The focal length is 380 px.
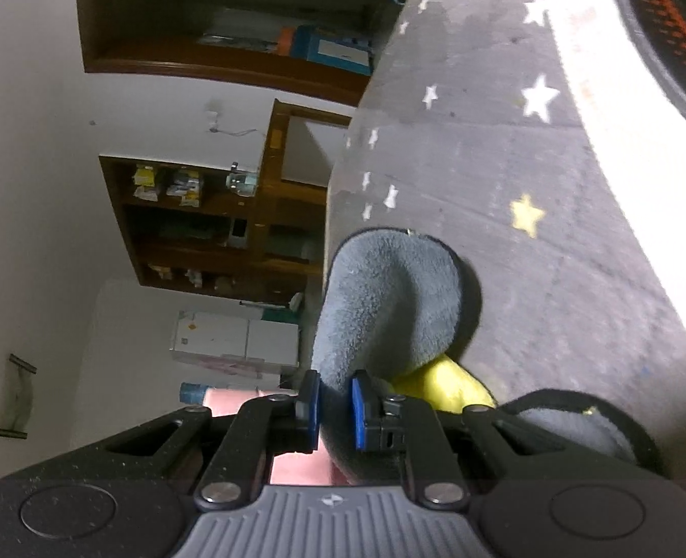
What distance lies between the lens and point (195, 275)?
4.143 m

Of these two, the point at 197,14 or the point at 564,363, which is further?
the point at 197,14

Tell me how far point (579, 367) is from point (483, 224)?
0.096 metres

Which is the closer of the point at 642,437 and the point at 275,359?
the point at 642,437

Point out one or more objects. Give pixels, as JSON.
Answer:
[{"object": "grey cloth", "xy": [388, 304]}]

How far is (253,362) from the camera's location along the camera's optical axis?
154.34 inches

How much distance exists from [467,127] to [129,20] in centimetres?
321.7

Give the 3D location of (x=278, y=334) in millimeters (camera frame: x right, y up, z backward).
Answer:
(-705, -604, -4054)

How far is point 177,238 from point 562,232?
431.3 centimetres

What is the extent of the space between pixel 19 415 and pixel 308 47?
152.58 inches

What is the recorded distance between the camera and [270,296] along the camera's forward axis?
434.0 cm

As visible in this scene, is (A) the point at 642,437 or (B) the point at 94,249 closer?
(A) the point at 642,437

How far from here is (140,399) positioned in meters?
3.547

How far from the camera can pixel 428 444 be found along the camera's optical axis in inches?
2.79

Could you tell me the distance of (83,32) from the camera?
1507 millimetres

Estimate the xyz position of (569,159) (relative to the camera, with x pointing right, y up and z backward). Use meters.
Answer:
(0.093, 0.050, -0.131)

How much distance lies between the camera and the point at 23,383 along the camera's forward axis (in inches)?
89.46

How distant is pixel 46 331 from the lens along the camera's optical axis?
268.6 cm
